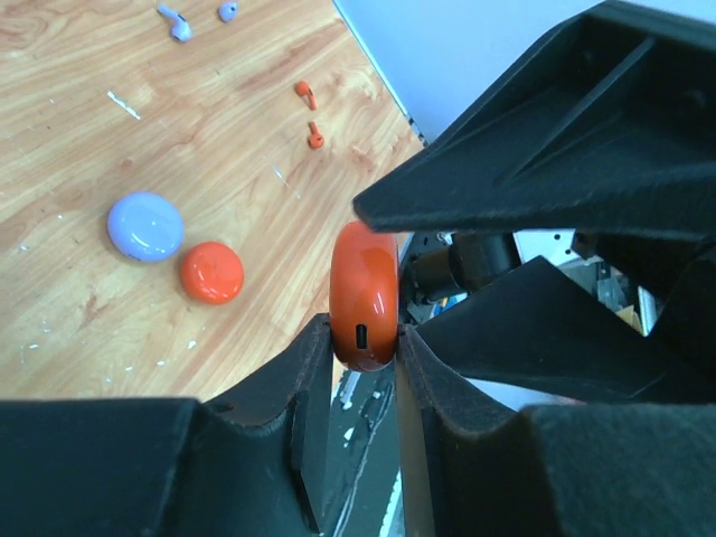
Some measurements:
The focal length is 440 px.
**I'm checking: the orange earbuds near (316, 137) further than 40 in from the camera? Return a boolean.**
false

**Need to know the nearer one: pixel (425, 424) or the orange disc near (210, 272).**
The closer one is pixel (425, 424).

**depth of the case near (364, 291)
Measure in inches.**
Around 4.7 in.

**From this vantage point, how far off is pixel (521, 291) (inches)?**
Close to 6.9 in.

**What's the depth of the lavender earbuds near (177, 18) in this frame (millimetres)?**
Roughly 371 mm.

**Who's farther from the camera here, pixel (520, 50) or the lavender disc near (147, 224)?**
Pixel (520, 50) is the farther one.

